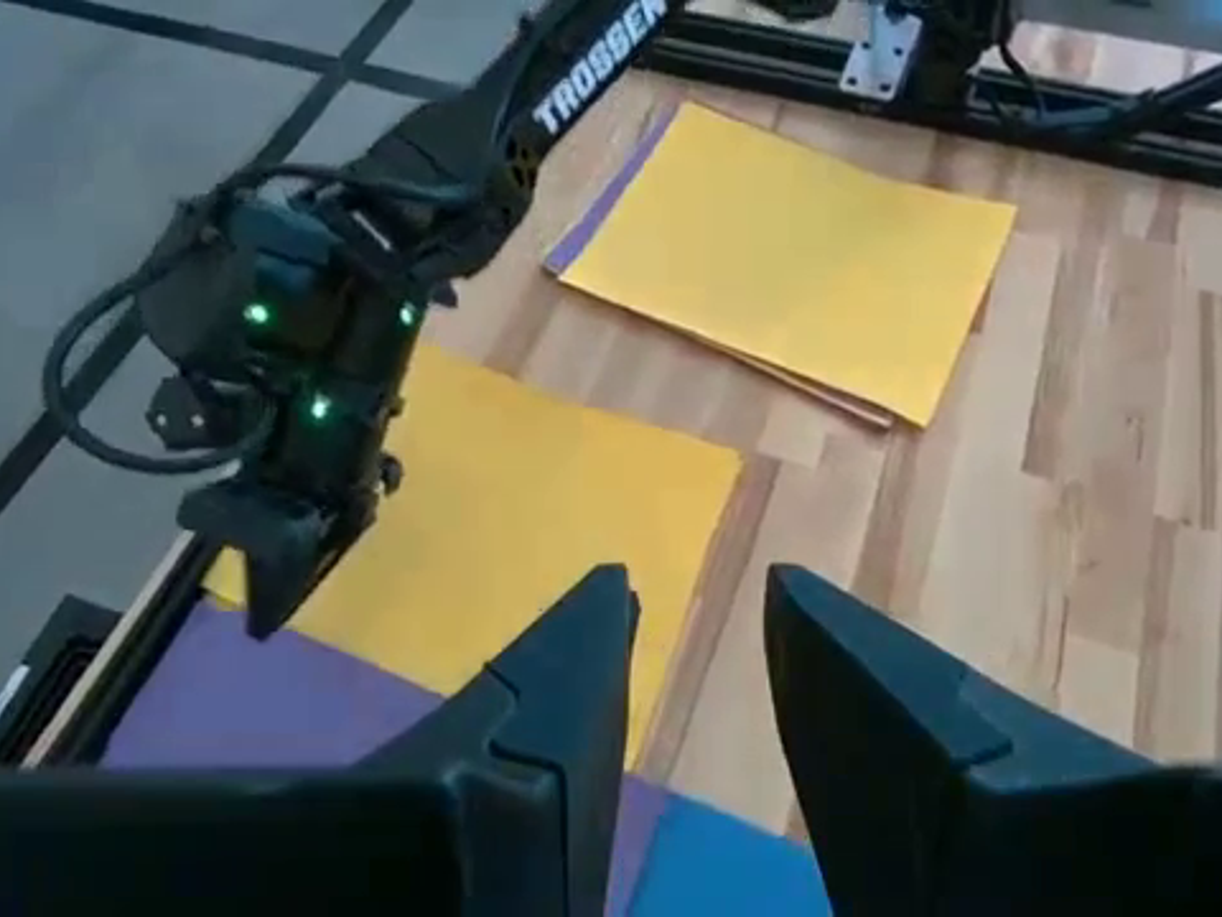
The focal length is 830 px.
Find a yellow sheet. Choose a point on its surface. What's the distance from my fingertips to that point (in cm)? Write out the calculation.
Where the fingertips would meet: pixel (706, 610), depth ~ 11.0 cm
Yellow sheet: pixel (813, 263), depth ~ 67.5 cm
Forward = object depth - fingertip depth = 67.5 - 11.0 = 56.5 cm
Right of the fingertips ~ 14.0 cm
Down from the fingertips ~ -18.5 cm
Total distance = sqrt(forward**2 + right**2 + down**2) = sqrt(56.5**2 + 14.0**2 + (-18.5)**2) = 61.1 cm
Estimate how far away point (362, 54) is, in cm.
221.9
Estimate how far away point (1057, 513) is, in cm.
55.8
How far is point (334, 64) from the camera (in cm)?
219.6
